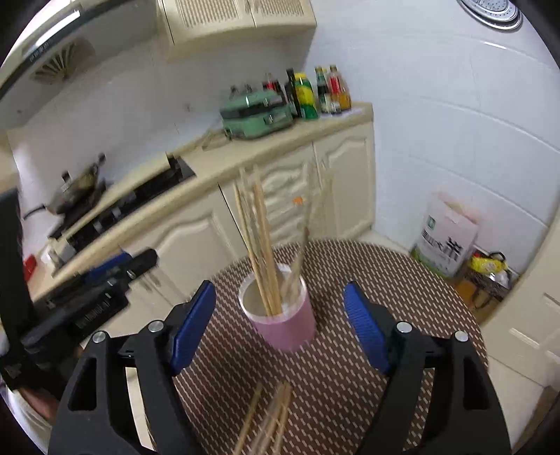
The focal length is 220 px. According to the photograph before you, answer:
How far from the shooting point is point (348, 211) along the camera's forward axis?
107.4 cm

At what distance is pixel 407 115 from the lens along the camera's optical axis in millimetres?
705

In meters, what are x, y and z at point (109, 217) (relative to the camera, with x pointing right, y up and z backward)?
(-0.602, 0.036, -0.599)

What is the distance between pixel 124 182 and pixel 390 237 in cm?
142.8

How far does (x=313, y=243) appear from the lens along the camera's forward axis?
1.411ft

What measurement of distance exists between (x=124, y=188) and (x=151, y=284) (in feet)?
1.191

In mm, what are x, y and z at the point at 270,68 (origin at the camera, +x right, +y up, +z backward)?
(-44, 939, -1020)

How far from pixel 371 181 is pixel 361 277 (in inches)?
34.76

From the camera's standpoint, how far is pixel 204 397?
0.233 m

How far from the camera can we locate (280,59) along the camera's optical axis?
101.9cm

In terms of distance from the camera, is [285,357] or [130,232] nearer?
[285,357]

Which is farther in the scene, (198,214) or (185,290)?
(185,290)

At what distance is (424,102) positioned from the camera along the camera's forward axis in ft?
1.976

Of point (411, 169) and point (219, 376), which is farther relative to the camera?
point (411, 169)

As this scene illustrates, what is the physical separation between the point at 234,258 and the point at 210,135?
0.674 m

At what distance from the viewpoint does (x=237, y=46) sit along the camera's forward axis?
0.868 meters

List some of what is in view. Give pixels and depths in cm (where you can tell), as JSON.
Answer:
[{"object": "rice bag", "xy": [445, 242], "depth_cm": 67.3}, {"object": "yellow bag", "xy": [488, 264]}, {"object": "brown dotted cloth", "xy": [350, 385], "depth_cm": 21.2}, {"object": "pink cup", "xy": [285, 324], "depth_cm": 21.2}]

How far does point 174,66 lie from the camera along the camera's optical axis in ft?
2.542
